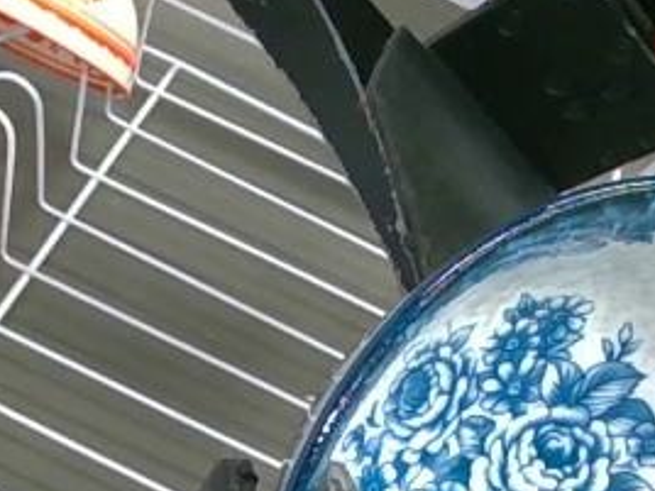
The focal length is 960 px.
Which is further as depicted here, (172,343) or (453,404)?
(172,343)

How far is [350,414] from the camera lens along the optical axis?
12.5 cm

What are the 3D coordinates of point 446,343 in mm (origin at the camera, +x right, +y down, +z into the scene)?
(19, 16, 151)

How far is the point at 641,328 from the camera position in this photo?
162mm

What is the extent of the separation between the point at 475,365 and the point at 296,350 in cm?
26.1

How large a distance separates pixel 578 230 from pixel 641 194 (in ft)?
0.034

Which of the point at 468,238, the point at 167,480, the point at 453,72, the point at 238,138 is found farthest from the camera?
the point at 238,138

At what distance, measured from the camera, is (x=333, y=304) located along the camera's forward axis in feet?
1.413

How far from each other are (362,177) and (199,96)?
0.988ft

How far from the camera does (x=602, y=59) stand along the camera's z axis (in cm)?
20.7

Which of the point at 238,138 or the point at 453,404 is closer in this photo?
the point at 453,404

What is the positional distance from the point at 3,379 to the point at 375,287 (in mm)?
171

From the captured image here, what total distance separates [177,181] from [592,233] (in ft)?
1.046

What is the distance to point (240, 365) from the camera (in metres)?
0.400

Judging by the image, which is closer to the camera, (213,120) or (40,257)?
(40,257)

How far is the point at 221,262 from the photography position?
1.400 feet

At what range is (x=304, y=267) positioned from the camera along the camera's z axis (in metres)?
0.438

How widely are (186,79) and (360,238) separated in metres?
0.122

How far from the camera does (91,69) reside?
14.92 inches

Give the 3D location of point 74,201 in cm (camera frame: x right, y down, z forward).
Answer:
(-11.2, -1.9, 42.2)

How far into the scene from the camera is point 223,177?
1.497ft

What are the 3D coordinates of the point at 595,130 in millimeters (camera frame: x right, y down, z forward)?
(59, -25, 219)

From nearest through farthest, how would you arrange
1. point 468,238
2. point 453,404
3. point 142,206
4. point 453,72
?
point 453,404, point 468,238, point 453,72, point 142,206
